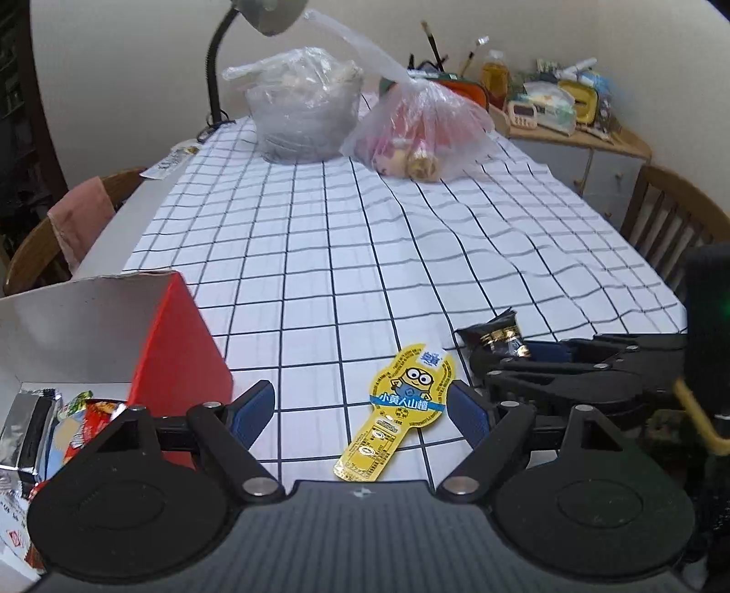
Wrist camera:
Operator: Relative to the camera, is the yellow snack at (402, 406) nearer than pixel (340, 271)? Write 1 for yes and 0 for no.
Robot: 1
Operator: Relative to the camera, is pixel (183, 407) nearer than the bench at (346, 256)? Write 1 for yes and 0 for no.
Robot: 1
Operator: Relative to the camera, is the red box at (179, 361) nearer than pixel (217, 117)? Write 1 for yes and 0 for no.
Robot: 1
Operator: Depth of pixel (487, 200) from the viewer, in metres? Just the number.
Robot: 0.442
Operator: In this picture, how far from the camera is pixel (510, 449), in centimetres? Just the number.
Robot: 7.1
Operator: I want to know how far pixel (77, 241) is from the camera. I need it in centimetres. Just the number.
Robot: 52.6
